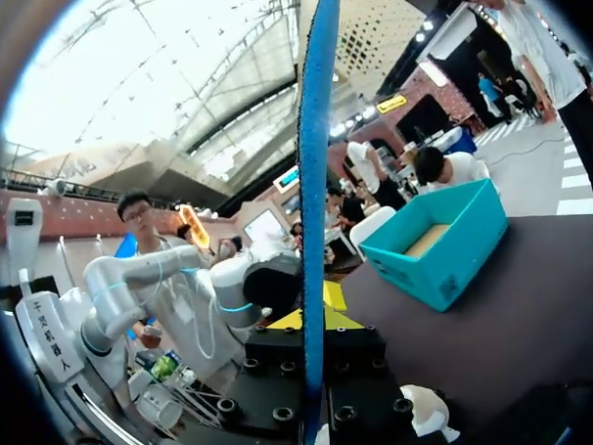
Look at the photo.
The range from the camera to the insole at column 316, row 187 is 5.5 cm.
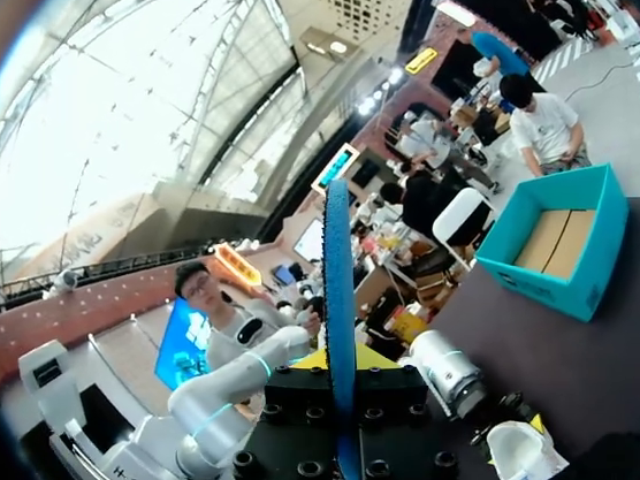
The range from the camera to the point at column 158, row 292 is 304.6 cm.
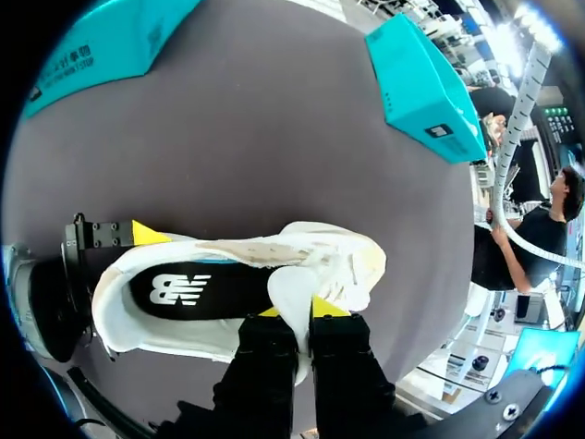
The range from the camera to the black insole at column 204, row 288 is 15.5 cm.
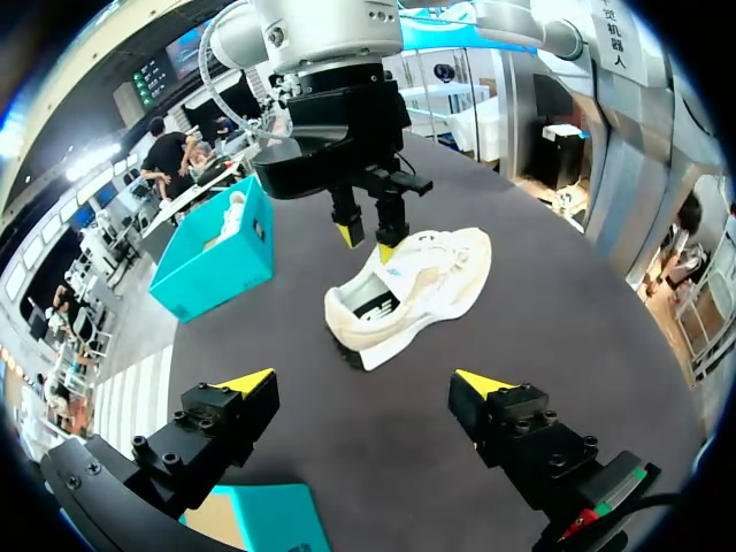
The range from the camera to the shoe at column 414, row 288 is 27.7 cm.
